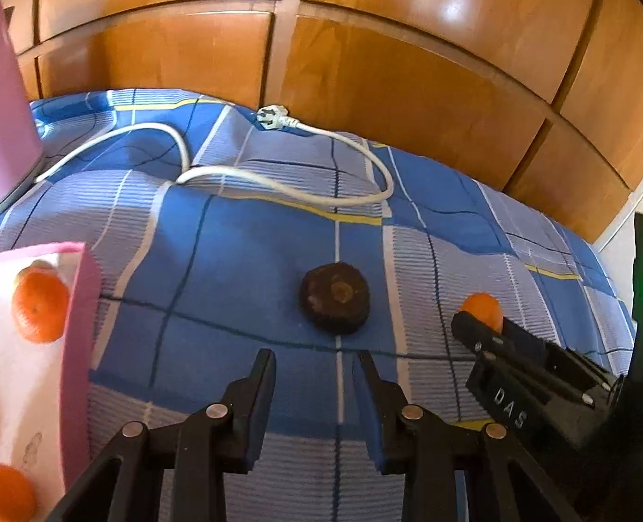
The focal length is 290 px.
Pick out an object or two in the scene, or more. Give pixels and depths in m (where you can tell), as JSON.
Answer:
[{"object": "pink tray", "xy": [79, 340], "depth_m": 0.097}, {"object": "orange", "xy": [484, 310], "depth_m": 0.164}, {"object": "white power cord", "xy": [278, 187]}]

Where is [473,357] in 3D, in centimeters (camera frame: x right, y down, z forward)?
(10.7, 6.5, 16.9)

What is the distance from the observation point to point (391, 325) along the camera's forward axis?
0.564ft

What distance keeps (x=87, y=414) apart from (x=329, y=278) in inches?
5.95

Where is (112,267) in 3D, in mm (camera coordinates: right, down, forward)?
(-132, 2, 144)

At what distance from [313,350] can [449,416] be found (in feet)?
0.301

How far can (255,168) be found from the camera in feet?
0.740

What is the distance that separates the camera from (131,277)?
14.5 cm

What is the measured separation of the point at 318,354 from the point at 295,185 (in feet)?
0.430

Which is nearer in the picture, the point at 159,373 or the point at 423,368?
the point at 159,373

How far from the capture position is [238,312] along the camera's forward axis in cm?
15.1

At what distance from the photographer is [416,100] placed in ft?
0.990

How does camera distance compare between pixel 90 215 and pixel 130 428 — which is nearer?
pixel 130 428

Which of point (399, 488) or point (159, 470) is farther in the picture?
point (399, 488)

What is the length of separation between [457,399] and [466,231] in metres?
0.167

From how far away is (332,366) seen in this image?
14.5 cm

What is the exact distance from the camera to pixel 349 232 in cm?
21.0

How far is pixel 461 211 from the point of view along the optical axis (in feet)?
0.890
